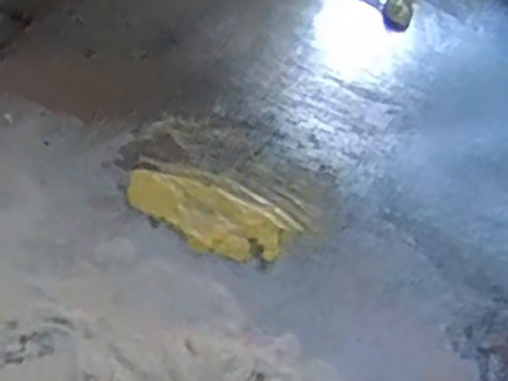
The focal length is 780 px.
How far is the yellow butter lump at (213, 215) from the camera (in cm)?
71.4
